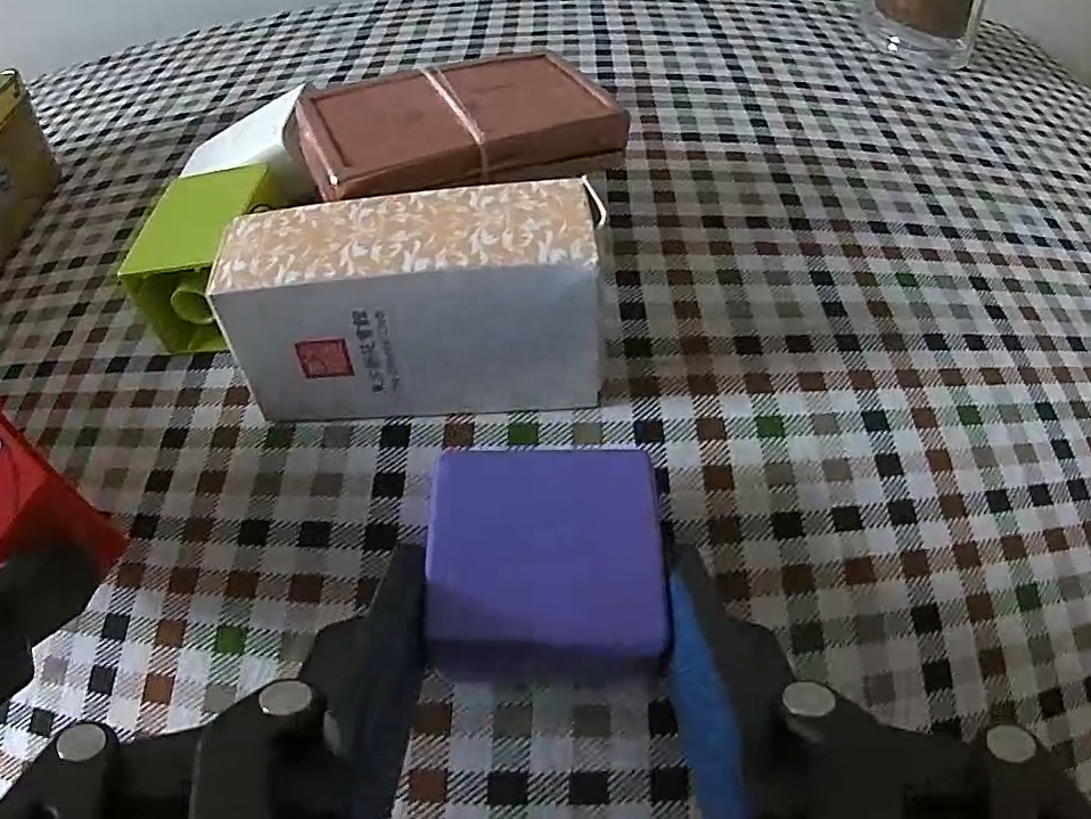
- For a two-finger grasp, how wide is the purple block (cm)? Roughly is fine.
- about 4 centimetres
